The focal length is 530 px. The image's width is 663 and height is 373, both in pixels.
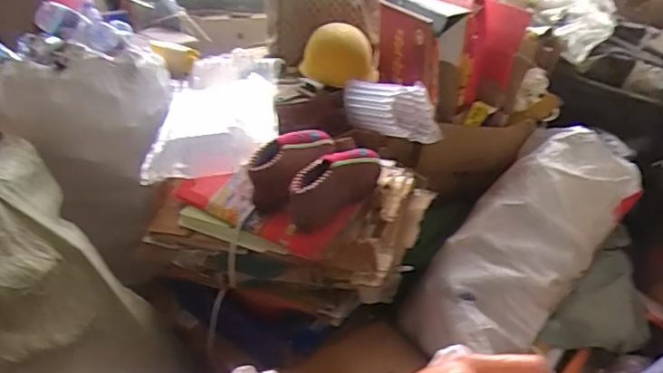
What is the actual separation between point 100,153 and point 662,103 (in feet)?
5.034

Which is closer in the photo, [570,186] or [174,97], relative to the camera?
[570,186]

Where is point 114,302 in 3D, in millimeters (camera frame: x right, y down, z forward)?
(-490, 263, 1203)

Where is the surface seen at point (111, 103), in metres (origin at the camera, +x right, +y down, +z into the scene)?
(-0.565, -0.213, 1.369)

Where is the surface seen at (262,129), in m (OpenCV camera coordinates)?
(-0.183, -0.150, 1.405)

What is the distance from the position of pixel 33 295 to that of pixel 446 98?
40.91 inches

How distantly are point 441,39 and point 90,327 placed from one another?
1.066 meters

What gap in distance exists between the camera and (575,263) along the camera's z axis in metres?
1.323

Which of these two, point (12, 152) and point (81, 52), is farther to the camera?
point (81, 52)

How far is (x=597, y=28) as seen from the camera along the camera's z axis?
63.06 inches

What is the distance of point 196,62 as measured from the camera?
1.548 meters

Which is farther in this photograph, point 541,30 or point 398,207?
point 541,30

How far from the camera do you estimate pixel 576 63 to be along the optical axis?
1.627 m

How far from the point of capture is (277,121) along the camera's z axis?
4.755 feet

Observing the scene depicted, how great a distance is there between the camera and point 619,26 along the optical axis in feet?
5.459

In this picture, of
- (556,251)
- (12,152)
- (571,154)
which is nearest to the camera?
(12,152)

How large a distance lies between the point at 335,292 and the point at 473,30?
75.8 cm

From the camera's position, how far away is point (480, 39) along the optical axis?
141.8 centimetres

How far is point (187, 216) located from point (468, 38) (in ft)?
2.826

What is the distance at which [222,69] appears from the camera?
159.5cm

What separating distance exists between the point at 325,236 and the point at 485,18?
701 millimetres

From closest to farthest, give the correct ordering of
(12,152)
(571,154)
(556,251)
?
(12,152)
(556,251)
(571,154)

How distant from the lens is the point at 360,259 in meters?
1.174
